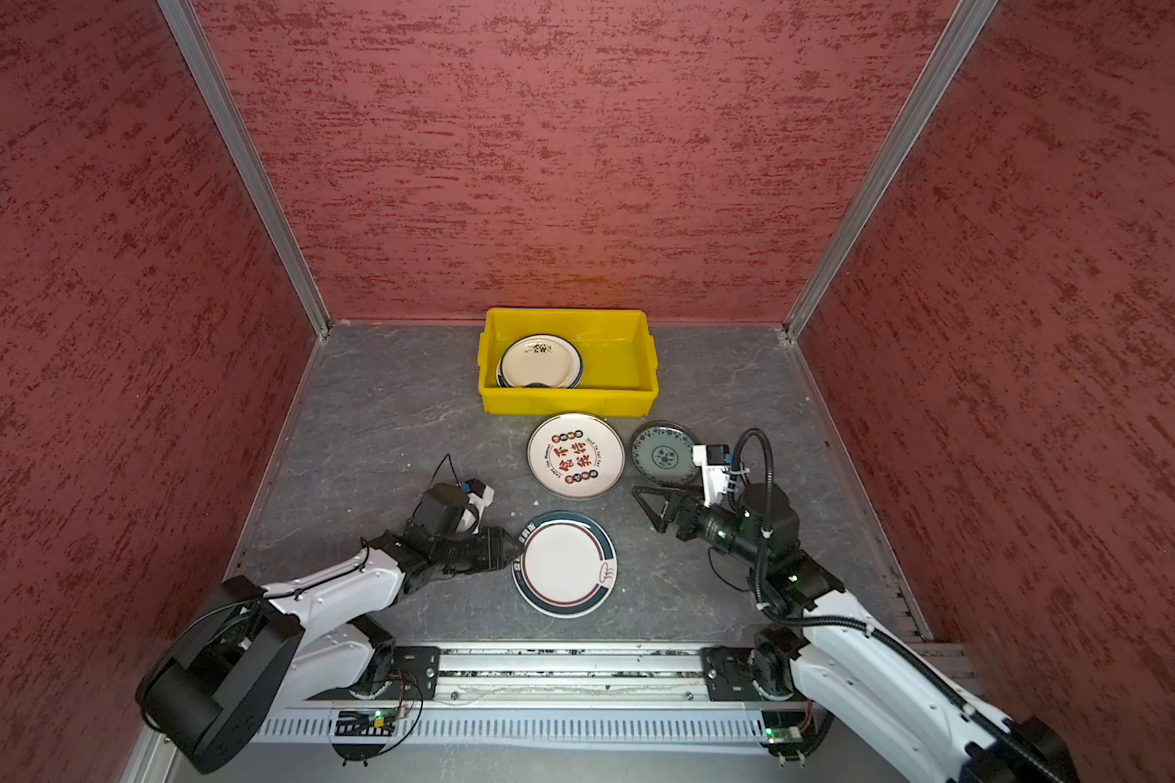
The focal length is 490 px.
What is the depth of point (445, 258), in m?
1.131
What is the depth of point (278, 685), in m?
0.450
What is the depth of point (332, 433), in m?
1.040
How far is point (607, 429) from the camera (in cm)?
102.8
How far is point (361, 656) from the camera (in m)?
0.621
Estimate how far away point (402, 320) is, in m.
1.289
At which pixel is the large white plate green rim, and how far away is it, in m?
(568, 566), 0.856 m
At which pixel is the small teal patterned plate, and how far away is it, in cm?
(661, 453), 101.0 cm
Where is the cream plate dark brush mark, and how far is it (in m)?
(530, 360), 1.112 m
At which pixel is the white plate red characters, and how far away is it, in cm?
(577, 455), 100.4 cm
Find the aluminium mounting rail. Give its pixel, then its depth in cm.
(444, 697), 74.1 cm
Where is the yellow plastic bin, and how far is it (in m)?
(620, 359), 1.150 m
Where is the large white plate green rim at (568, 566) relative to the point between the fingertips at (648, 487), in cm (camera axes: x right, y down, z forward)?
-12.8, 14.8, 4.8
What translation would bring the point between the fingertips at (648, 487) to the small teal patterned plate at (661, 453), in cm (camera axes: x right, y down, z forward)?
7.3, -2.2, 20.2
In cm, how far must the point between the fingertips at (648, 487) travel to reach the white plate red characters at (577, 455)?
22.1
